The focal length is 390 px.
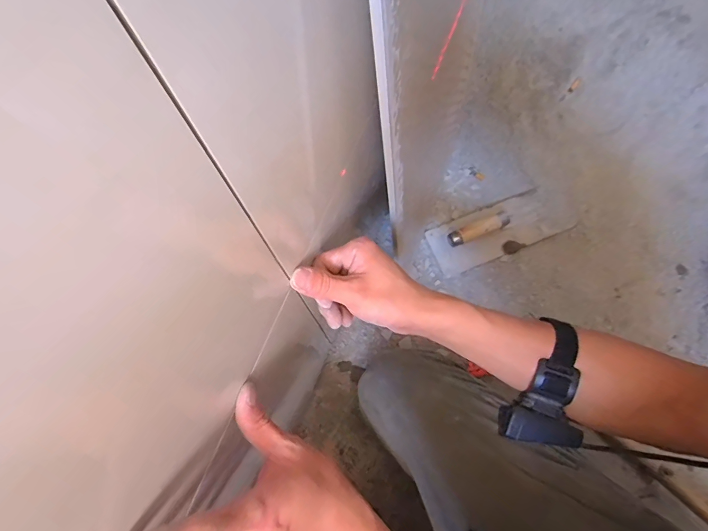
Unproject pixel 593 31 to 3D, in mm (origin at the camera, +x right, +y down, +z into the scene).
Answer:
(508, -495, 827)

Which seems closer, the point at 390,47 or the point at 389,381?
the point at 390,47

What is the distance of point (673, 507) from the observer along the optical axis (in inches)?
24.05

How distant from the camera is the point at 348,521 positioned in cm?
29.5

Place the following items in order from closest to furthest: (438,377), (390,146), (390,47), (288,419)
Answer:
1. (390,47)
2. (390,146)
3. (438,377)
4. (288,419)

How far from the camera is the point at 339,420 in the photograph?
2.303ft

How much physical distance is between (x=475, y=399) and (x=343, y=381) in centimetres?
27.8

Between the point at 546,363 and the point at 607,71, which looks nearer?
the point at 546,363

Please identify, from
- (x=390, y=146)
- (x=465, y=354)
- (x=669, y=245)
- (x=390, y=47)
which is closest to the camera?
(x=390, y=47)

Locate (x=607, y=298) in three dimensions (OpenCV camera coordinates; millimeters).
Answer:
(488, 64, 752)

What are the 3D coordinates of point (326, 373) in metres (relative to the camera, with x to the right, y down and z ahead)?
(-0.051, 0.202, 0.728)

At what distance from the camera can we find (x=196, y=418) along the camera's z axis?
38.75 inches

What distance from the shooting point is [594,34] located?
826mm

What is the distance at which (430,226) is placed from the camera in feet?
2.67

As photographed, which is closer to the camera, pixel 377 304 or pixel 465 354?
pixel 377 304

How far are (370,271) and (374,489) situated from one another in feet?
1.58

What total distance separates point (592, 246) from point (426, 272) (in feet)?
1.08

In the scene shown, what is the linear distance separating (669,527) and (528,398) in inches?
8.01

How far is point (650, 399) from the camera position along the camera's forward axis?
0.35m

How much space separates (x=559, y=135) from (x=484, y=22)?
0.960ft

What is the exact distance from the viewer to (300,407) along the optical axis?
0.69 m

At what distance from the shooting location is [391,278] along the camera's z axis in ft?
1.14

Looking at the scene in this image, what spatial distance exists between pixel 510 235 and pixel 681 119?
0.40 metres
